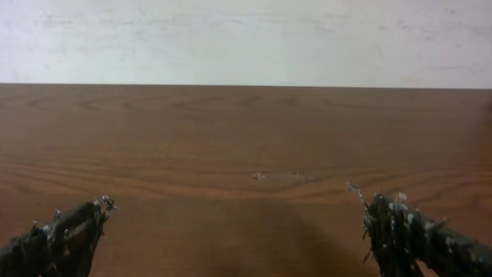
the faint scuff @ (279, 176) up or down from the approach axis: down
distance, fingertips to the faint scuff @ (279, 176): 27 centimeters
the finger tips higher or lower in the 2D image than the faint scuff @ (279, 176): lower
